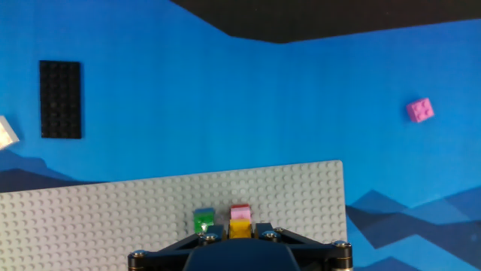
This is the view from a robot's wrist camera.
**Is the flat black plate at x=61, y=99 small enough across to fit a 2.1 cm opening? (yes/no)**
No

